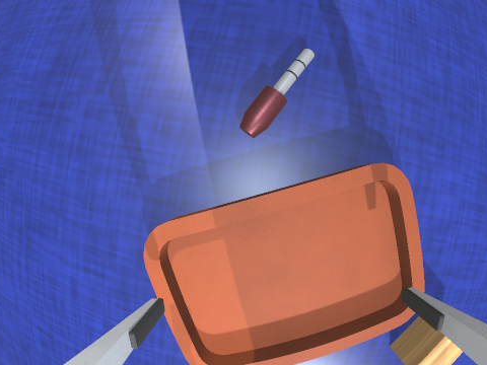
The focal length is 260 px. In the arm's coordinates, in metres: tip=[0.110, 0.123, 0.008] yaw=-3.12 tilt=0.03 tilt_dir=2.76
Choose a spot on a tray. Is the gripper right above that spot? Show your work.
Tray: at (290, 269)
Where the gripper would land: (280, 282)
Offset right in the picture ≈ 0.005 m
Offset up in the picture ≈ 0.007 m
Picture right, in the arm's axes = (cos(yaw), sin(yaw)) = (cos(-3.12), sin(-3.12)) = (-1.000, -0.022)
Picture up, in the arm's axes = (-sin(yaw), cos(yaw)) = (0.022, -1.000)
Move = offset right · picture right + offset up · picture up = 0.005 · (-1.000, -0.022) + 0.007 · (0.022, -1.000) = (-0.005, -0.007) m
Target = tip + move = (0.110, 0.123) + (-0.005, -0.007) = (0.105, 0.116) m
Length of the move = √((-0.005)² + (-0.007)²) = 0.009 m
Lined up (within 0.02 m)? 0.009 < 0.02, so yes
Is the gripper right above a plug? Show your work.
Plug: at (273, 98)
Where the gripper would land: (280, 282)
Offset right in the picture ≈ -0.002 m
Offset up in the picture ≈ 0.087 m
Picture right, in the arm's axes = (cos(yaw), sin(yaw)) = (cos(-3.12), sin(-3.12)) = (-1.000, -0.022)
Picture up, in the arm's axes = (-sin(yaw), cos(yaw)) = (0.022, -1.000)
Move = offset right · picture right + offset up · picture up = -0.002 · (-1.000, -0.022) + 0.087 · (0.022, -1.000) = (0.004, -0.087) m
Target = tip + move = (0.110, 0.123) + (0.004, -0.087) = (0.114, 0.036) m
Length of the move = √(0.004² + (-0.087)²) = 0.087 m
Lined up (within 0.02 m)? 0.087 ≥ 0.02, so no
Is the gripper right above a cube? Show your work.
Cube: at (424, 346)
Where the gripper would land: (280, 282)
Offset right in the picture ≈ 0.081 m
Offset up in the picture ≈ -0.045 m
Picture right, in the arm's axes = (cos(yaw), sin(yaw)) = (cos(-3.12), sin(-3.12)) = (-1.000, -0.022)
Picture up, in the arm's axes = (-sin(yaw), cos(yaw)) = (0.022, -1.000)
Move = offset right · picture right + offset up · picture up = 0.081 · (-1.000, -0.022) + (-0.045) · (0.022, -1.000) = (-0.082, 0.043) m
Target = tip + move = (0.110, 0.123) + (-0.082, 0.043) = (0.028, 0.166) m
Length of the move = √((-0.082)² + 0.043²) = 0.093 m
Lined up (within 0.02 m)? 0.093 ≥ 0.02, so no
